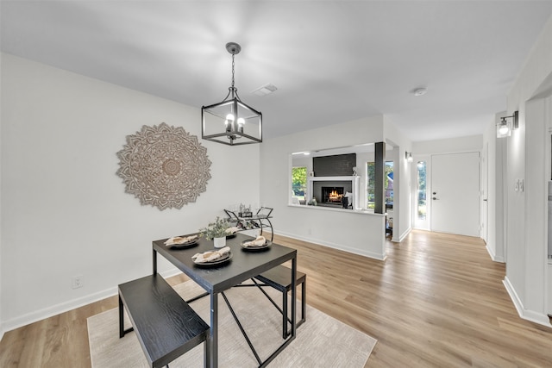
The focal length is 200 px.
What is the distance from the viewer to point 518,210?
6.94 ft

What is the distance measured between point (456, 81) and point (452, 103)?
2.69ft

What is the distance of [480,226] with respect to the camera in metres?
4.74

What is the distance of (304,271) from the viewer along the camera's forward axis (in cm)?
304

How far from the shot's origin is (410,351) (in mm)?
1601

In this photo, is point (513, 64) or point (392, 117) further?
point (392, 117)

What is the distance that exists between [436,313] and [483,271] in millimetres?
1720

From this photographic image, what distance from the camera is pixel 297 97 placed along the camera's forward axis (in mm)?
2801

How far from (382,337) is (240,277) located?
140 cm

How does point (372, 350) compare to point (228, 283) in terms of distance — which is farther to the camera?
point (372, 350)

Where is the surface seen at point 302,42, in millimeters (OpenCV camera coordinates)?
(219, -1177, 1689)

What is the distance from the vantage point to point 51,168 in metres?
2.03

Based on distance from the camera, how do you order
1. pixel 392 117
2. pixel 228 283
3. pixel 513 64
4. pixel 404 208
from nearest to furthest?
pixel 228 283
pixel 513 64
pixel 392 117
pixel 404 208

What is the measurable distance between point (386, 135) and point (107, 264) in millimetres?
4456

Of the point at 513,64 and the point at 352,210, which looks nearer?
the point at 513,64

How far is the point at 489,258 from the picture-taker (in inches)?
140

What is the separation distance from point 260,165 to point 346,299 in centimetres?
393

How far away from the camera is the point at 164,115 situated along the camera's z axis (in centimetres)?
281

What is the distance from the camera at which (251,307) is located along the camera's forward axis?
2156mm

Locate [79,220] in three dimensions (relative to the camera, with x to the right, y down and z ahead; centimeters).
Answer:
(-211, 39, 218)

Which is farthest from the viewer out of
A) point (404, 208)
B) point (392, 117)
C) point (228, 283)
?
point (404, 208)

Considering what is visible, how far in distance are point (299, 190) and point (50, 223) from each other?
6.76m

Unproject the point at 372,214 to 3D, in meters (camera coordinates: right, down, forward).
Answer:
(1.68, 0.53, 3.55)
